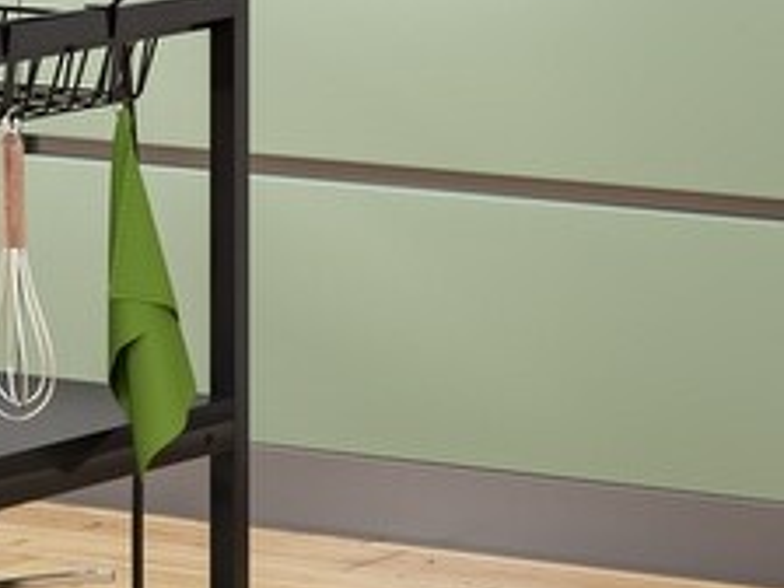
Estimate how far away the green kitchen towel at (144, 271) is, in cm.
612.6
